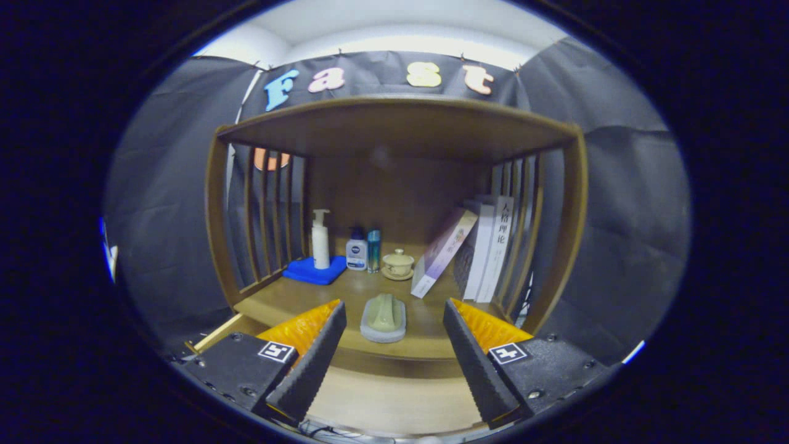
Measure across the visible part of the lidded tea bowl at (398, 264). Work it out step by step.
Physical size ≈ 7.4 cm
Edge pixels: (383, 264), (413, 265)
Apparent size = √((413 - 383)² + (265 - 264)²) = 30 px
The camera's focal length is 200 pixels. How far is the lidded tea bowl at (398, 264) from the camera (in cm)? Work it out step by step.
Distance = focal length · physical size / apparent size = 200 · 7.4 / 30 = 49.3 cm
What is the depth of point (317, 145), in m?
0.387
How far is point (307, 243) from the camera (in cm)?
57.7
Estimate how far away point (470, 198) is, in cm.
50.7
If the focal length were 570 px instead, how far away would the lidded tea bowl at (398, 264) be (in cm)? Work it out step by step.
Distance = focal length · physical size / apparent size = 570 · 7.4 / 30 = 140.6 cm
